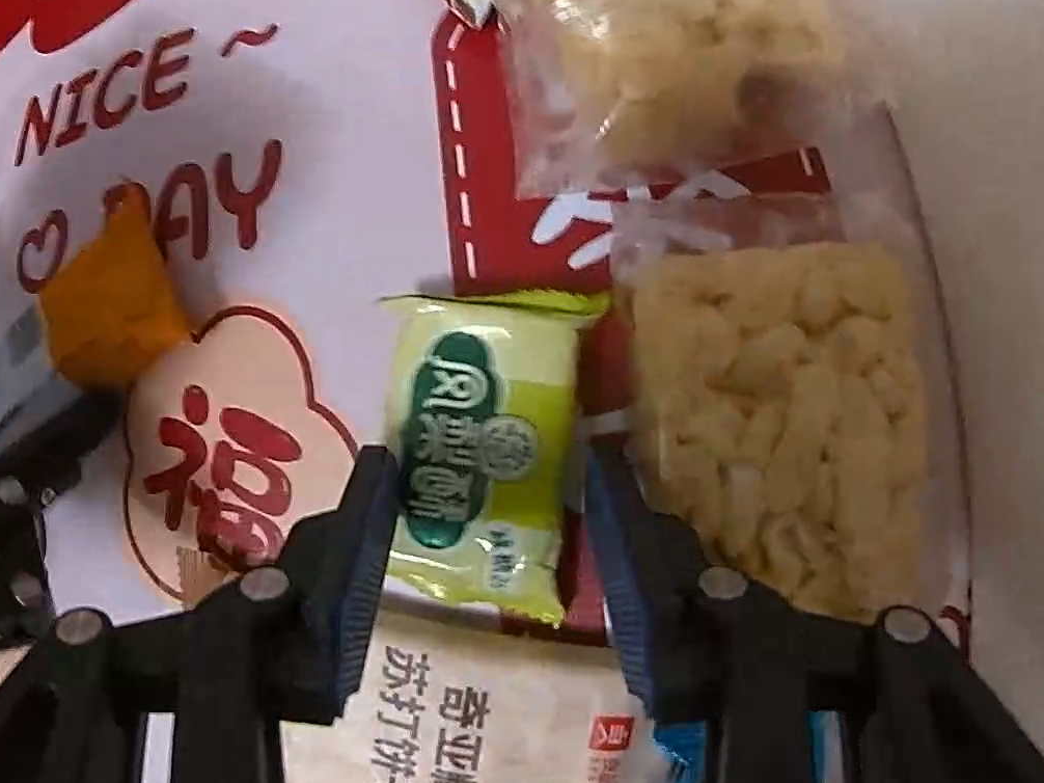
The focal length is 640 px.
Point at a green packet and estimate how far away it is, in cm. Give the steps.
Pixel: (478, 409)
Endpoints: (385, 432), (564, 458)
Size in the image = √((564 - 385)² + (458 - 432)²) = 181 px
Actual size ≈ 3.8 cm
Depth = focal length · actual size / size in the image = 640 · 3.8 / 181 = 13.4 cm
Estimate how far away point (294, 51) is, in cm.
18.0
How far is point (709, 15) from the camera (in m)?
0.126
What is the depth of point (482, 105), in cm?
16.3
